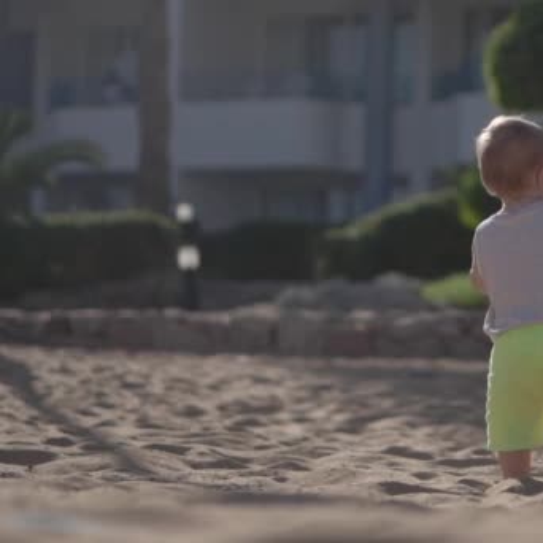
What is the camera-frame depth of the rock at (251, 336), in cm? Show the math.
Opposite edges: (228, 334), (275, 334)
Physical size parallel to the image plane ≈ 35.0 cm
Size in the image = 275 - 228 = 47 px
Focal length ≈ 1630 px
Depth = focal length * physical size / size in the image = 1630 * 35.0 / 47 = 1213.8 cm
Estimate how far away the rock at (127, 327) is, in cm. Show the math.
Opposite edges: (106, 329), (153, 329)
Physical size parallel to the image plane ≈ 35.9 cm
Size in the image = 153 - 106 = 47 px
Depth = focal length * physical size / size in the image = 1630 * 35.9 / 47 = 1245.0 cm
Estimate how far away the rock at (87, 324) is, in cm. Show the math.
Opposite edges: (69, 316), (110, 316)
Physical size parallel to the image plane ≈ 31.3 cm
Size in the image = 110 - 69 = 41 px
Depth = focal length * physical size / size in the image = 1630 * 31.3 / 41 = 1244.4 cm
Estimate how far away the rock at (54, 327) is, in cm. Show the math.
Opposite edges: (40, 329), (73, 329)
Physical size parallel to the image plane ≈ 25.4 cm
Size in the image = 73 - 40 = 33 px
Depth = focal length * physical size / size in the image = 1630 * 25.4 / 33 = 1254.6 cm
